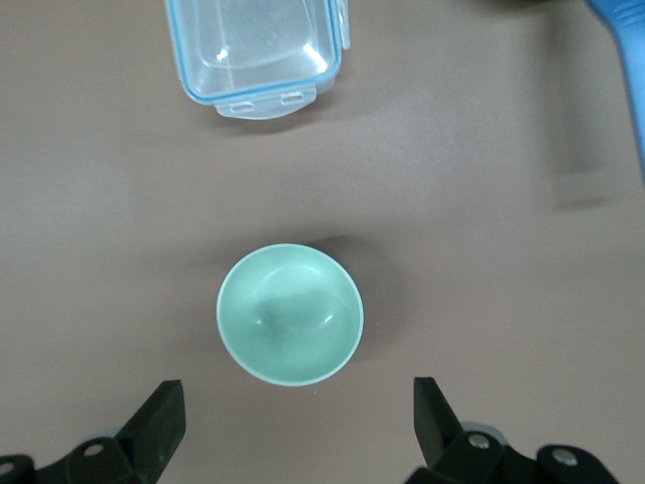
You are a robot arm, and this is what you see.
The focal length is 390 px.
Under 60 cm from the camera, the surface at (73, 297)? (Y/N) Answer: Y
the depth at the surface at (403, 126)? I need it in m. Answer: 0.370
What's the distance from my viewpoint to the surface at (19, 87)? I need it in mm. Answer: 398
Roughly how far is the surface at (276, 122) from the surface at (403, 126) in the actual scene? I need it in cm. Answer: 12.3
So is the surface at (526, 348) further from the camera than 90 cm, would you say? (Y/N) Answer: N
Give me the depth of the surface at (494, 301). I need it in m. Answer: 0.387
